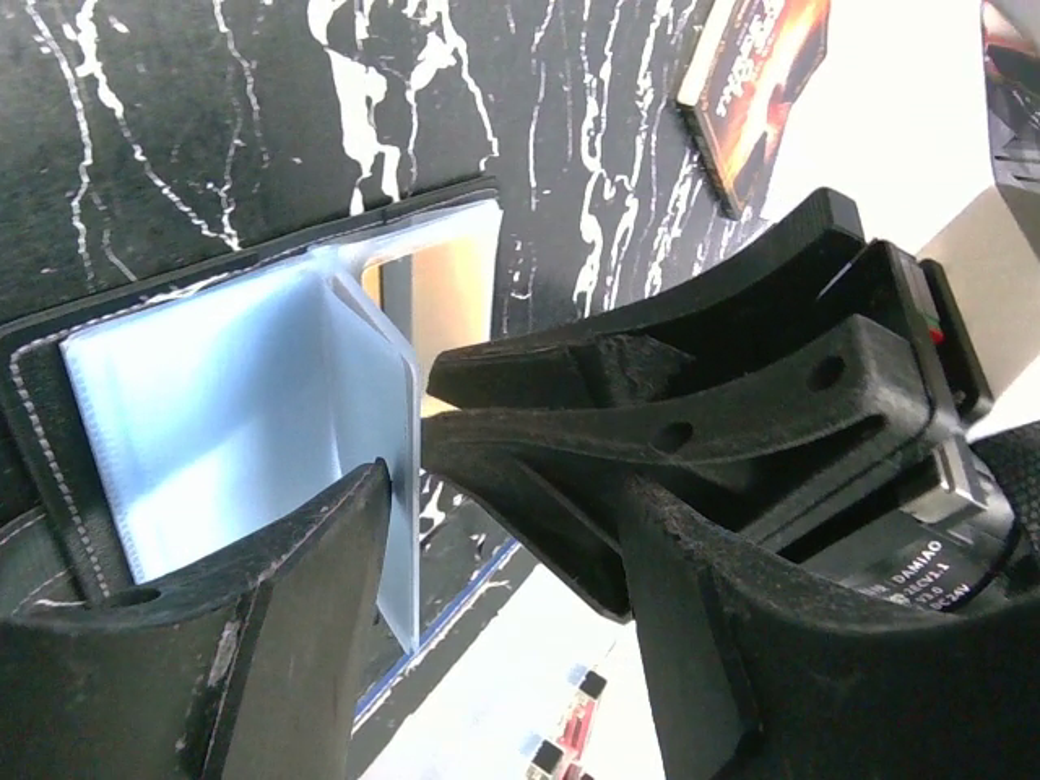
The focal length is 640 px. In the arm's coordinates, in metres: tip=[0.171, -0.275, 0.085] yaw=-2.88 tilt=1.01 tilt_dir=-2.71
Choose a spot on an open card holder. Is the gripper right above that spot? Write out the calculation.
Open card holder: at (229, 423)
Where the gripper would land: (344, 398)
Gap right in the picture ≈ -0.027 m
Gap up in the picture ≈ 0.006 m (as if seen from straight overhead; perspective puts the point's pixel below the landing spot)
Picture right, in the arm's axes = (cos(yaw), sin(yaw)) = (cos(-2.88), sin(-2.88)) = (-0.966, -0.259)
Picture up, in the arm's axes = (-sin(yaw), cos(yaw)) = (0.259, -0.966)
Move = gap right × picture right + gap up × picture up = -0.027 × (-0.966, -0.259) + 0.006 × (0.259, -0.966) = (0.028, 0.001) m
Target = tip + move = (0.171, -0.275) + (0.028, 0.001) = (0.199, -0.274) m
Length of the move = √(0.028² + 0.001²) = 0.028 m
Lined up (within 0.02 m)? 0.028 ≥ 0.02, so no
